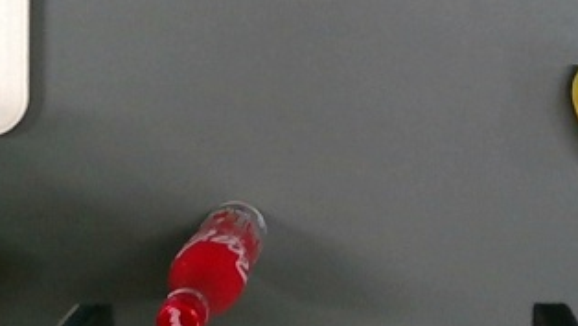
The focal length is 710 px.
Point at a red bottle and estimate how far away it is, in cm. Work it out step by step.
Position in the image: (210, 267)
Opposite edges: (181, 252), (238, 295)
Apparent span = √((238 - 181)² + (295 - 252)²) = 71 px
Real span ≈ 4.9 cm
Distance from the camera = focal length · real span / apparent span = 710 · 4.9 / 71 = 49.0 cm
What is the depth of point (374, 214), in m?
0.608
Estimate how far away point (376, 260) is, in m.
0.611
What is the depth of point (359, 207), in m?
0.607
